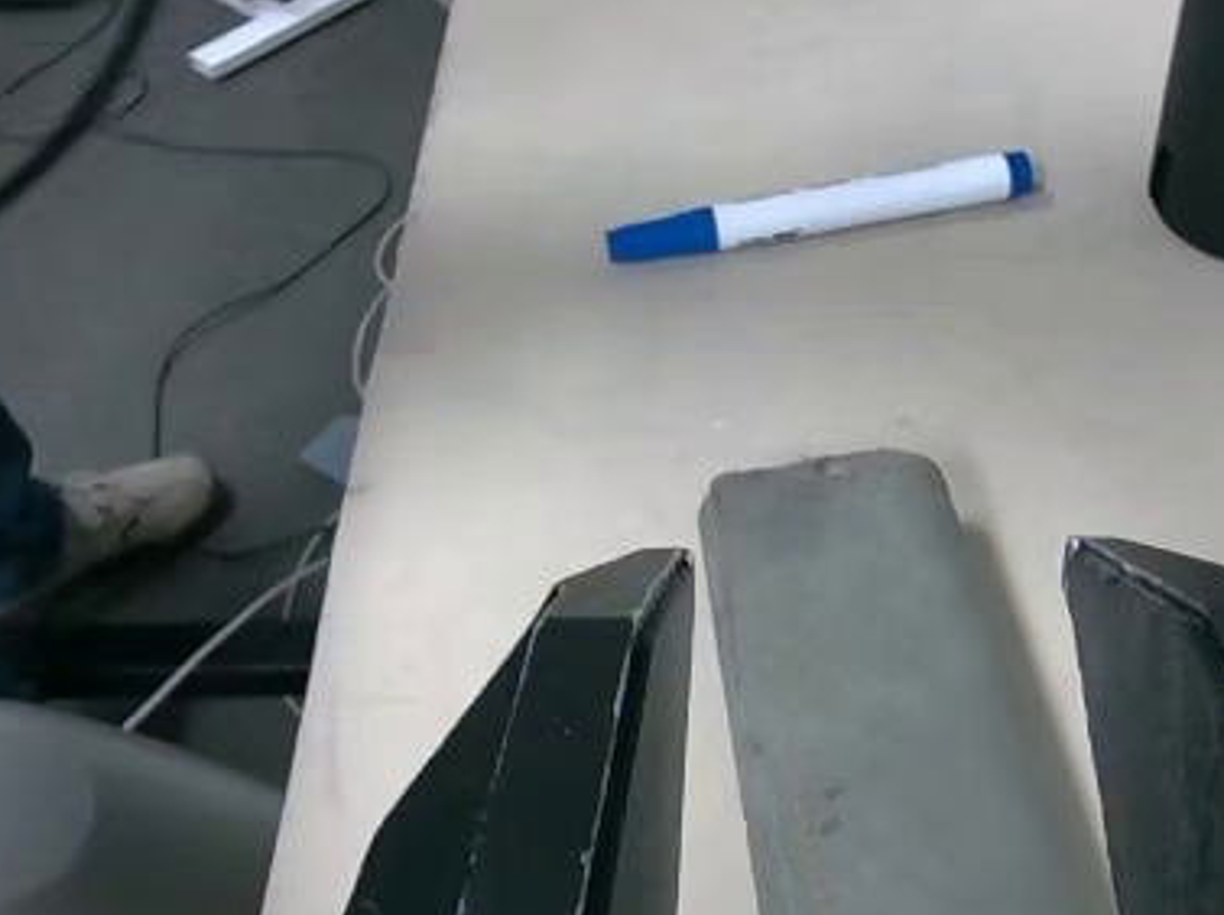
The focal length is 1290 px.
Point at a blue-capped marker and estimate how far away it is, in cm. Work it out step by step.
Location: (988, 180)
Edges: (609, 249), (1033, 170)
Apparent span = sqrt((1033 - 609)**2 + (249 - 170)**2) = 431 px
Real span ~ 11.9 cm
Depth = focal length * real span / apparent span = 1290 * 11.9 / 431 = 35.6 cm
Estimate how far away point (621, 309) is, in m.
0.344
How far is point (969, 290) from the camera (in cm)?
33.8
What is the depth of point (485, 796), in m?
0.067
